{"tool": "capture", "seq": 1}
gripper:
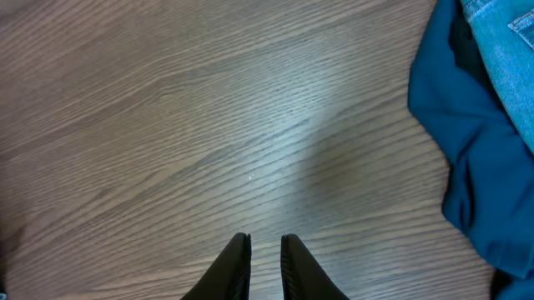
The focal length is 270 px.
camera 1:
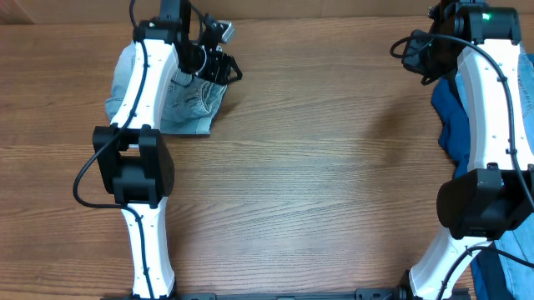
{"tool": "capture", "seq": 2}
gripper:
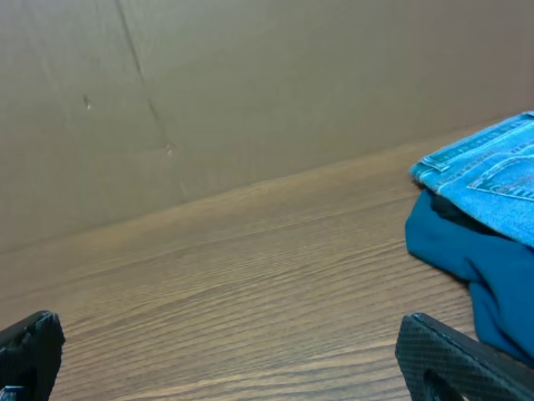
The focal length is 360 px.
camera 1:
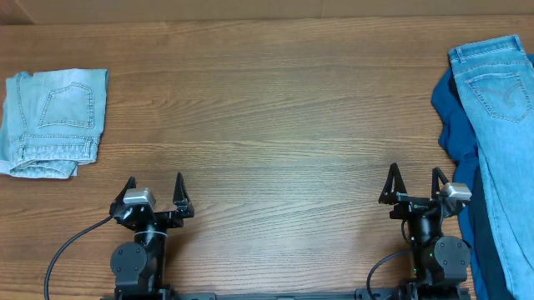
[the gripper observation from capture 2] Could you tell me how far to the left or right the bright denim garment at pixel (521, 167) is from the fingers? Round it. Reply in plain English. Roughly 12 inches right for the bright denim garment at pixel (521, 167).
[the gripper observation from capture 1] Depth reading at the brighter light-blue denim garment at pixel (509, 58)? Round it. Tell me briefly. About 9 inches.
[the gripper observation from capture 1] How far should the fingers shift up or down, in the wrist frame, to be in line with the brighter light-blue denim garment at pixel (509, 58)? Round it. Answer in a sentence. I'd say 2 inches up.
